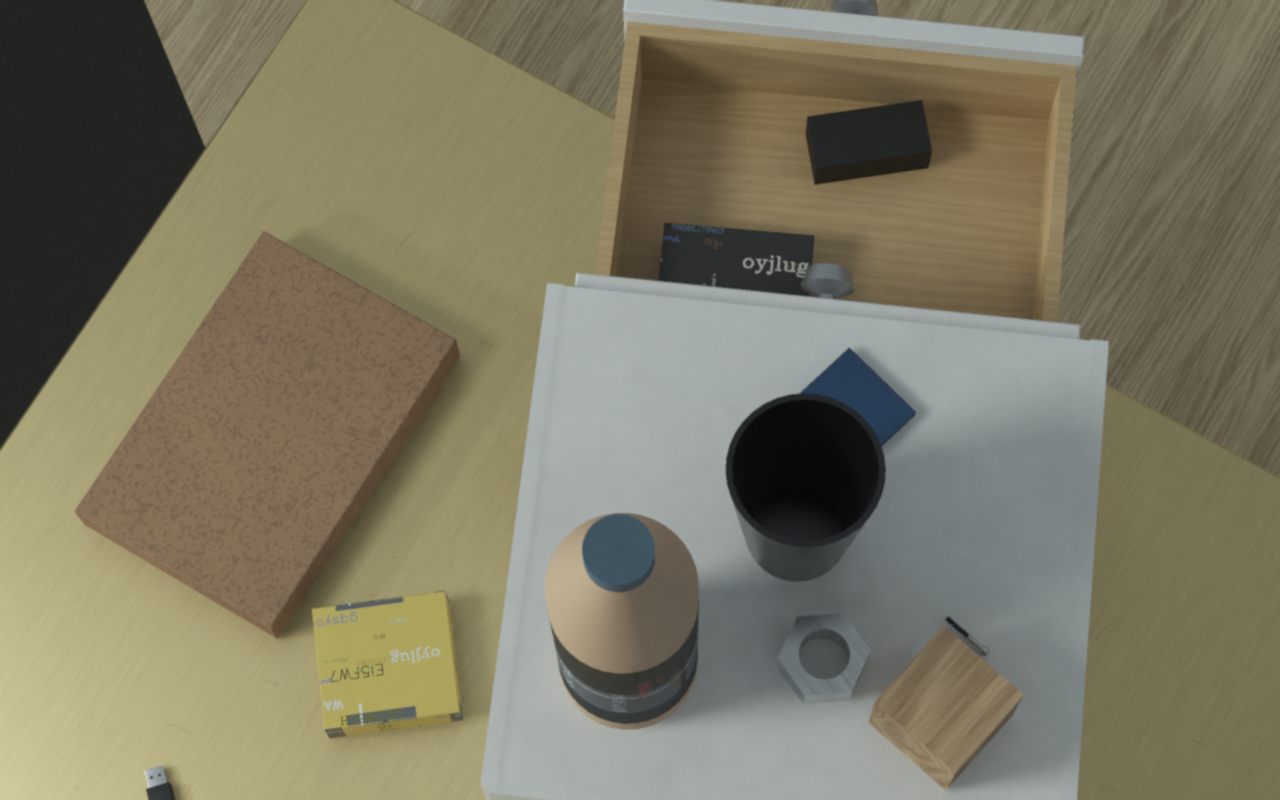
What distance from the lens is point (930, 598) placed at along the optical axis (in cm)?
137.7

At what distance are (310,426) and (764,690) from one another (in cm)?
56.0

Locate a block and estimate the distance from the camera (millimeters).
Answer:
(868, 142), 1607 millimeters

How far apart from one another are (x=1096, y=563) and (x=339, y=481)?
0.491 meters

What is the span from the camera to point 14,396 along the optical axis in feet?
8.205

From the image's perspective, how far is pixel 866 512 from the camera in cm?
127.9

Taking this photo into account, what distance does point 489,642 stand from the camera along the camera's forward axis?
1830 mm

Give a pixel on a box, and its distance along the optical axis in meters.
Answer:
(387, 664), 1.798 meters

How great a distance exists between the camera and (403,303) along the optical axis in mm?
1900

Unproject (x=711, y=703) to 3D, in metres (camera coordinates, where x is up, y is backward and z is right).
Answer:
(-0.145, -1.364, 0.034)

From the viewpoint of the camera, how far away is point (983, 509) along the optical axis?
139.1cm

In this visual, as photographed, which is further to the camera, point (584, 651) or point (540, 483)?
point (540, 483)

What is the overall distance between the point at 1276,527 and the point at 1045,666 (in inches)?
20.76

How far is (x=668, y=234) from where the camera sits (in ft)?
5.214

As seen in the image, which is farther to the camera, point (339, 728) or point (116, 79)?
point (116, 79)

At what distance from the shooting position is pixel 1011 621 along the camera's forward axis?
1373mm

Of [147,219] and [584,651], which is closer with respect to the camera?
[584,651]

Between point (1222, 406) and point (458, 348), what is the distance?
1197 mm

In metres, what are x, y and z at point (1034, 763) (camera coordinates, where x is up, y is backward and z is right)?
(-0.173, -1.352, 0.187)
